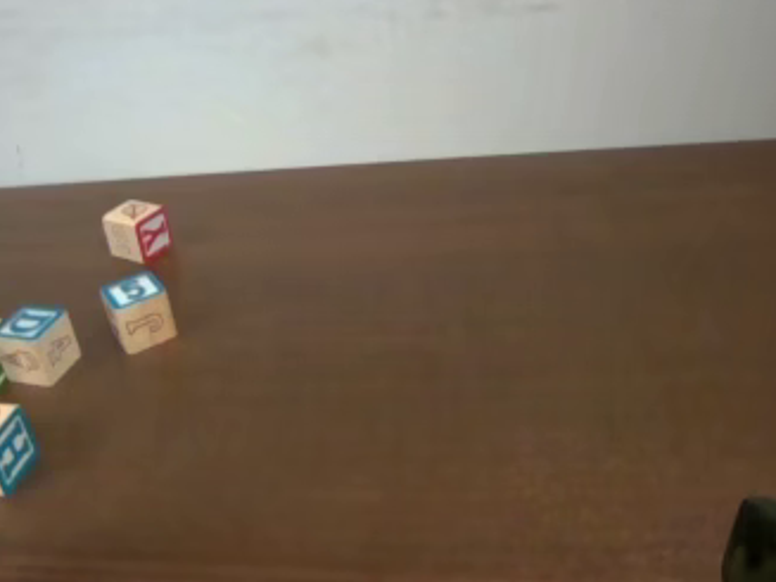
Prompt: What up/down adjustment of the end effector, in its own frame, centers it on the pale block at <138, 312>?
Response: down by 13.7 cm

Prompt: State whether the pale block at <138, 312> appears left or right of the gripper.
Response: left

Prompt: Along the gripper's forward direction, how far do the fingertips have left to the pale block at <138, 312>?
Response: 29.9 cm

